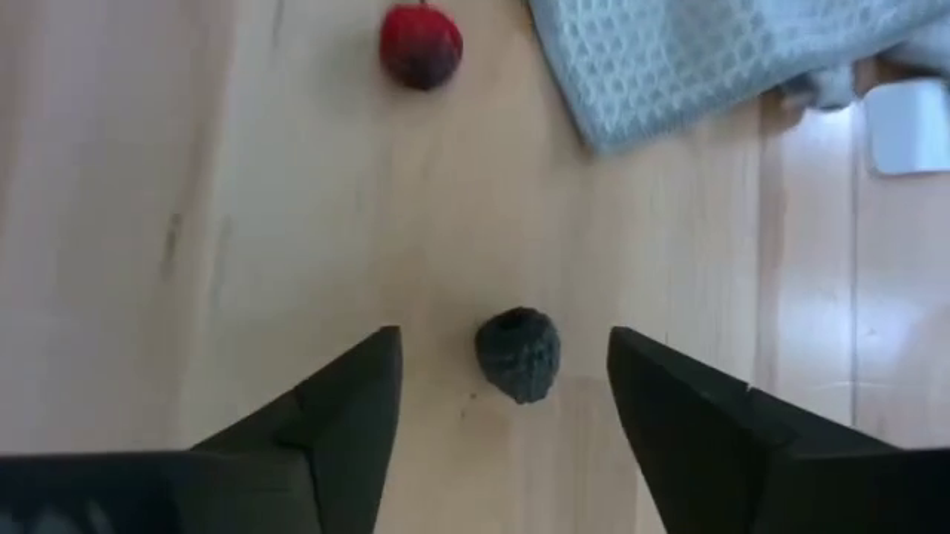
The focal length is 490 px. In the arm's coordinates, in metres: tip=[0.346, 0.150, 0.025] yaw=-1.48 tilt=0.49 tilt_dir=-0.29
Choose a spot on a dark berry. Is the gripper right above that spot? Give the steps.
Dark berry: pixel (517, 353)
Spot straight below the gripper: (488, 340)
Offset right in the image ≈ 0.007 m
Offset up in the image ≈ -0.004 m
Image right, in the arm's axes = (cos(yaw), sin(yaw)) = (cos(-1.48), sin(-1.48)) = (0.091, -0.996)
Image up, in the arm's axes = (-sin(yaw), cos(yaw)) = (0.996, 0.091)
Move = offset right · image right + offset up · image up = 0.007 · (0.091, -0.996) + (-0.004) · (0.996, 0.091) = (-0.003, -0.007) m
Goal = tip + move = (0.346, 0.150) + (-0.003, -0.007) = (0.343, 0.143) m
Distance to move = √((-0.003)² + (-0.007)²) = 0.008 m
Lined up (within 0.02 m)? 0.008 < 0.02, so yes
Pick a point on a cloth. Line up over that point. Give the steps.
Cloth: pixel (713, 60)
Spot straight below the gripper: (488, 340)
Offset right in the image ≈ 0.081 m
Offset up in the image ≈ 0.096 m
Image right, in the arm's axes = (cos(yaw), sin(yaw)) = (cos(-1.48), sin(-1.48)) = (0.091, -0.996)
Image up, in the arm's axes = (-sin(yaw), cos(yaw)) = (0.996, 0.091)
Move = offset right · image right + offset up · image up = 0.081 · (0.091, -0.996) + 0.096 · (0.996, 0.091) = (0.103, -0.072) m
Goal = tip + move = (0.346, 0.150) + (0.103, -0.072) = (0.449, 0.078) m
Distance to move = √(0.103² + (-0.072)²) = 0.126 m
Lined up already (within 0.02 m)? 0.126 ≥ 0.02, so no
